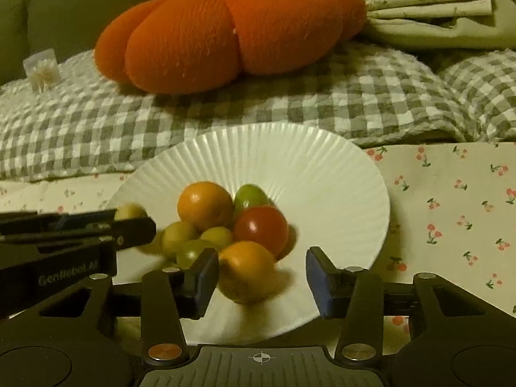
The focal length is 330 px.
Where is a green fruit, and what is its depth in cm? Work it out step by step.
Location: (248, 196)
Opposite edges: (234, 202), (264, 192)
Apparent size = √((264 − 234)² + (202 − 192)²) = 32 px
Physical size ≈ 2.4 cm
Depth = focal length × physical size / apparent size = 330 × 2.4 / 32 = 24.8 cm
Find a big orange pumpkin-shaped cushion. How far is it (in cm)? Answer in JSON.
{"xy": [192, 42], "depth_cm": 29.3}
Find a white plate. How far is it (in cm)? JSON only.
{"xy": [327, 188], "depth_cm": 24.4}
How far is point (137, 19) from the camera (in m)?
0.336
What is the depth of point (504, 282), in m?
0.168
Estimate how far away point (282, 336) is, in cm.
17.8
